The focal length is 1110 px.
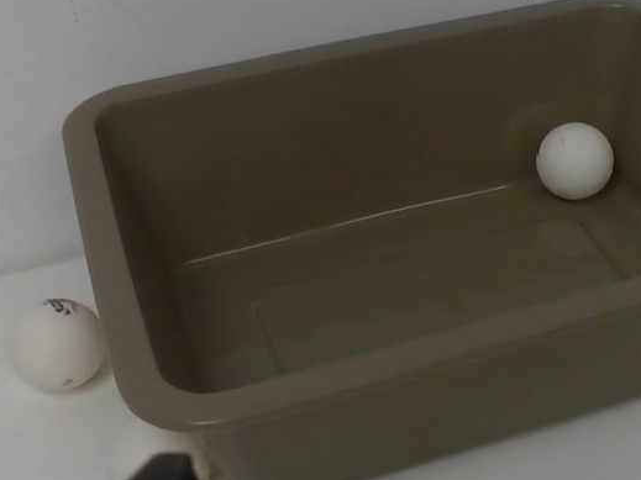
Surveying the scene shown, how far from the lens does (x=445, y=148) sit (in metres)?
0.57

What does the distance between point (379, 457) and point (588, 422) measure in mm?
98

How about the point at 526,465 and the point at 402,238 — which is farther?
the point at 402,238

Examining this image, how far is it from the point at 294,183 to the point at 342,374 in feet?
0.66

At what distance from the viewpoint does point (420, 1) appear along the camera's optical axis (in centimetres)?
55.5

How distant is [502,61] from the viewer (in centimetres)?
54.8

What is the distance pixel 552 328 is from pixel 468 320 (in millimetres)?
143

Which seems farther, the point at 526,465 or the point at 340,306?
the point at 340,306

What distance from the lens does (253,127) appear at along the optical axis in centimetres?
52.4

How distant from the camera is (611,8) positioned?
1.806 feet

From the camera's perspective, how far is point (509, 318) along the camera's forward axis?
0.38m

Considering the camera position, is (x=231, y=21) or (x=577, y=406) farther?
(x=231, y=21)

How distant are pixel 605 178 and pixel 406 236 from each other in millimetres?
107

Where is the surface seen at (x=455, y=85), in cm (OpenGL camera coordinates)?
(6.6, 7.6, -54.7)

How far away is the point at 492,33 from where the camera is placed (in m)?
0.54

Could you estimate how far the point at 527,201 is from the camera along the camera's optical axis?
0.59 metres

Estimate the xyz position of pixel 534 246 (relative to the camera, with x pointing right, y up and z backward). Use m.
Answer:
(0.108, -0.003, -0.559)

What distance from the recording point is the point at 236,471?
0.41 m

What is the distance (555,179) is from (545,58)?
6.2 centimetres

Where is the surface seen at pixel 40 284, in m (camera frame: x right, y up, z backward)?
(-0.142, -0.023, -0.584)

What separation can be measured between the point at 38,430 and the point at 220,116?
0.16 meters
